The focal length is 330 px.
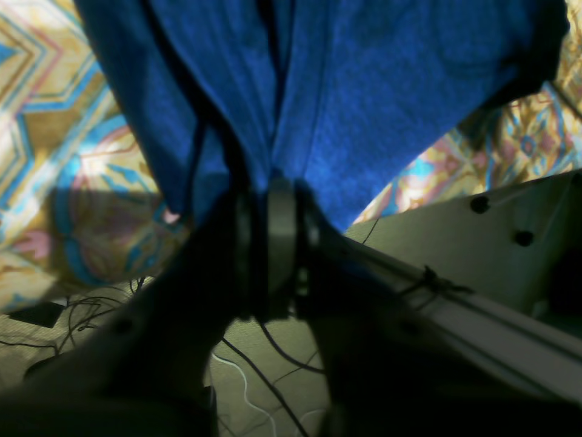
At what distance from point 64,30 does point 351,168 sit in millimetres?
123

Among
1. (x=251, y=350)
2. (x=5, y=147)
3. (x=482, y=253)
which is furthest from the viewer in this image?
(x=482, y=253)

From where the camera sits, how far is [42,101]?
112 mm

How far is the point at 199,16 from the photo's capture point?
11.4cm

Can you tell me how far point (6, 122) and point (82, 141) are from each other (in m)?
0.024

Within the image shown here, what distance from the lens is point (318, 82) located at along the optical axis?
0.458 ft

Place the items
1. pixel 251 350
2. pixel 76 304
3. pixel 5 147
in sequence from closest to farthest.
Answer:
pixel 5 147 → pixel 76 304 → pixel 251 350

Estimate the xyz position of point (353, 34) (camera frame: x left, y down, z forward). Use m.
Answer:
(-0.027, -0.081, 0.146)

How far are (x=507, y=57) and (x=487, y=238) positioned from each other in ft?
4.899

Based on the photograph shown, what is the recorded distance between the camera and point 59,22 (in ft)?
0.361

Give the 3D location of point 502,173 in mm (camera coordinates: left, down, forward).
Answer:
(-147, -31, 236)

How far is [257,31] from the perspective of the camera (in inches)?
4.99

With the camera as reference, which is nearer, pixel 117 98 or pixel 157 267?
pixel 117 98

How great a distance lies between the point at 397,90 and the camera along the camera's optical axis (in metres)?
0.159

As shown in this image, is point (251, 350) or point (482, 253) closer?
point (251, 350)

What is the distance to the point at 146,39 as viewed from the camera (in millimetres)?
109

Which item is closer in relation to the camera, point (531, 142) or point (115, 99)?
point (115, 99)

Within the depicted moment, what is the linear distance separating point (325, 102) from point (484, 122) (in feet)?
0.433

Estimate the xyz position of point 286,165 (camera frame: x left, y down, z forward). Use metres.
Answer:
(0.002, -0.022, 0.135)

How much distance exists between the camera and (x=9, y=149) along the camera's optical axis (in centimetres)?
11.0

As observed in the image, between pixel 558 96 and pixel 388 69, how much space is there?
0.179m

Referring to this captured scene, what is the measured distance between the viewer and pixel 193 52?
0.112 m

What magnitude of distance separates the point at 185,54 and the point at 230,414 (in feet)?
4.147
